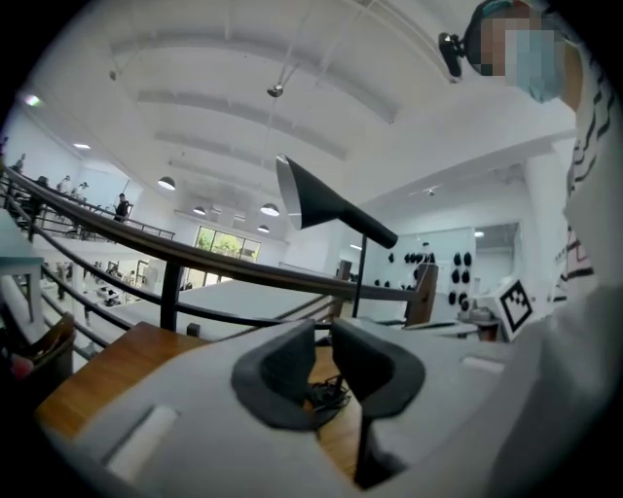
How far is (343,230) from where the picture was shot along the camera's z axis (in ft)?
12.217

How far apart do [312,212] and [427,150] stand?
77.97 inches

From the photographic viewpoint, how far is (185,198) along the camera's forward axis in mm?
4628

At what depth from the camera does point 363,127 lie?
2.401 metres

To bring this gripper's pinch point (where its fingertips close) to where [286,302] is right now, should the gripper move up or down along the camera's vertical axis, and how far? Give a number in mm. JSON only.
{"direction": "down", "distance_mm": 771}

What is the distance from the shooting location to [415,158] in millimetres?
1465

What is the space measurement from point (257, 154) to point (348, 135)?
2.556 m

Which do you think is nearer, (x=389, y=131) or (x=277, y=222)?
(x=389, y=131)

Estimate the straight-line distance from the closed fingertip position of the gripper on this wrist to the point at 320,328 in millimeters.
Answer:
649

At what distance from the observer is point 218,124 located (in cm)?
258.5

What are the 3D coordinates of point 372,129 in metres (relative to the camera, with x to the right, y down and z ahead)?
(1.103, -2.346, 2.371)

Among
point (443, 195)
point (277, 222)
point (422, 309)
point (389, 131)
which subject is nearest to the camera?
point (422, 309)

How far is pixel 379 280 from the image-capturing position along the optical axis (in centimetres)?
391.5

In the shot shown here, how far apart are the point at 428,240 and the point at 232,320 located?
12.585 ft

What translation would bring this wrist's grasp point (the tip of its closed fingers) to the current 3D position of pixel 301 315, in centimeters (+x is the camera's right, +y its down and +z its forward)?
(-24.6, 99.1, 199.2)

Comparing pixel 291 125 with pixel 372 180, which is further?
pixel 291 125

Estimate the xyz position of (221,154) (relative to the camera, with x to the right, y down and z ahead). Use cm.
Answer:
(-282.5, -275.6, 346.8)

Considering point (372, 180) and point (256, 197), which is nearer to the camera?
point (372, 180)

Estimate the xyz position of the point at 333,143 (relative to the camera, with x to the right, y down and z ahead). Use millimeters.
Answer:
(383, -2434, 3017)

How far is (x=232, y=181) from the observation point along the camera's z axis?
14.722 ft

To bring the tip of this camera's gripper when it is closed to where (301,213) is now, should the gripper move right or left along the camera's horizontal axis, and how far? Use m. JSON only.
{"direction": "left", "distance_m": 0.034}

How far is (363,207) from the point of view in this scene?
2441 mm

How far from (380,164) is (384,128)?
35.38 inches

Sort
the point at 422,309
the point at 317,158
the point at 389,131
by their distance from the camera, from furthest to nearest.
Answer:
the point at 317,158
the point at 389,131
the point at 422,309

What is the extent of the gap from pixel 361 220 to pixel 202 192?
6721 mm

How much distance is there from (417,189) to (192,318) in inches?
128.93

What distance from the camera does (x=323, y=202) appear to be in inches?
10.08
